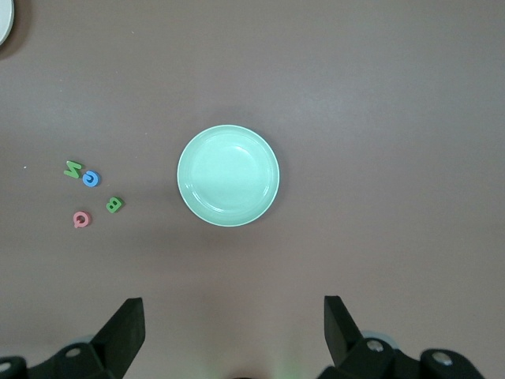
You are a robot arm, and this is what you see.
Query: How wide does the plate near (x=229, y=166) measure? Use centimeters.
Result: 19.7 centimeters
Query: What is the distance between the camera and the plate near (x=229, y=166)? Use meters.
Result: 0.611 meters
